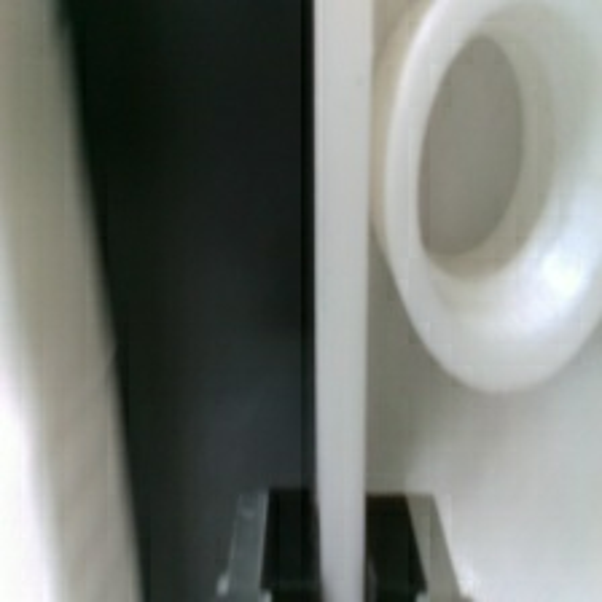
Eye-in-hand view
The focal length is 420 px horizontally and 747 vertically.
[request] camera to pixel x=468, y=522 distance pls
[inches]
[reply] 5.1 inches.
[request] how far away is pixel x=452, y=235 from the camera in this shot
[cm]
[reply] 11.8 centimeters.
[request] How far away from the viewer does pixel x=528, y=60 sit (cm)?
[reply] 10.8 centimeters.
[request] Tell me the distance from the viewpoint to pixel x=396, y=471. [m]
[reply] 0.129 meters.
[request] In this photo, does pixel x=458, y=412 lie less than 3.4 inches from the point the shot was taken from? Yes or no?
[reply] No.
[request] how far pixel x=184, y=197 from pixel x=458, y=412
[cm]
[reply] 8.5 centimeters.
